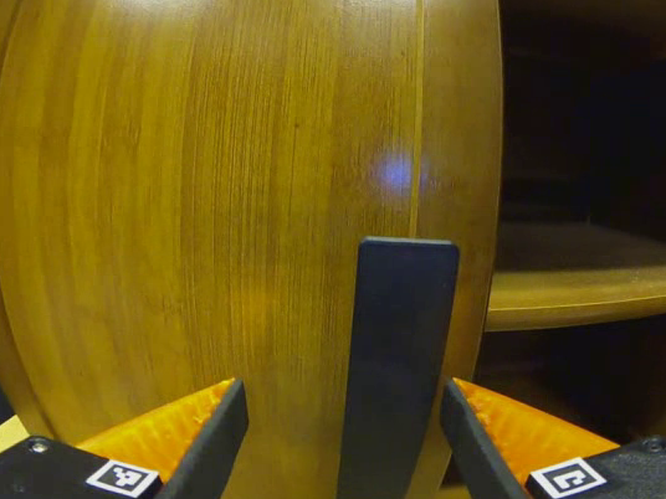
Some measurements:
[INFO] the surface at (104, 348) or the surface at (214, 118) farther away: the surface at (104, 348)
[INFO] distance from camera to the surface at (251, 369): 18 centimetres
[INFO] measured depth of the surface at (116, 113): 15 centimetres
[INFO] dist the surface at (251, 369) to the surface at (226, 92): 14 centimetres
[INFO] 3D distance between the surface at (37, 161) and the surface at (214, 118): 11 centimetres
[INFO] the surface at (57, 127) depth estimate: 16 centimetres
[INFO] the surface at (226, 92) camera range: 15 centimetres
[INFO] the surface at (37, 161) distance to camera: 16 centimetres
